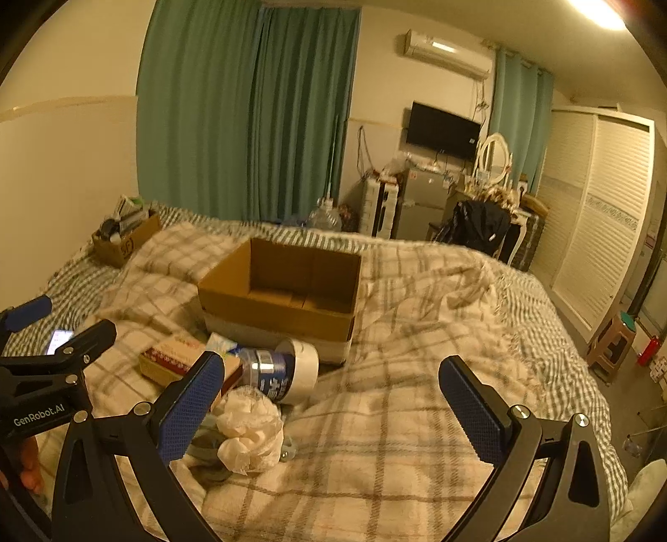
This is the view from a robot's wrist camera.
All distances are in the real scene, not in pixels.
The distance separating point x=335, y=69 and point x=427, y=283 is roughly 2.36 m.
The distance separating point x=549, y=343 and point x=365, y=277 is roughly 0.45 m.
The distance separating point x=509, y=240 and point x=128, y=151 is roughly 2.89 m.
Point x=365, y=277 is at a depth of 0.55 m.
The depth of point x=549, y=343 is 0.40 m.
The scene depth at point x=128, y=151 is 0.69 m.
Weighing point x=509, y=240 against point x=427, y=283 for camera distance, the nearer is point x=427, y=283.
